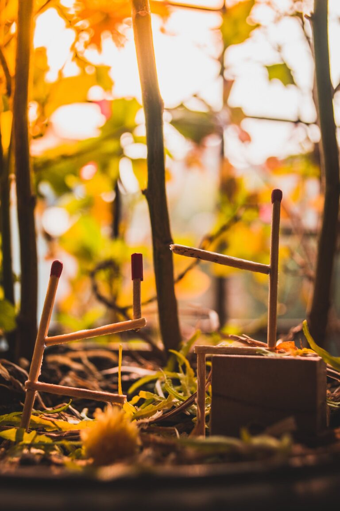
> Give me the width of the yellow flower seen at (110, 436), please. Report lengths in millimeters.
13 mm
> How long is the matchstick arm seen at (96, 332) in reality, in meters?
0.027 m
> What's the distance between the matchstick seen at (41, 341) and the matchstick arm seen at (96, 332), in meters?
0.015 m
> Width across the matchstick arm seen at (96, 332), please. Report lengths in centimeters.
0.2 cm
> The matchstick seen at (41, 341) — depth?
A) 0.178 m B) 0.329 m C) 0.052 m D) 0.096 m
A
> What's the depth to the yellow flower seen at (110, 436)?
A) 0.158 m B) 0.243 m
A
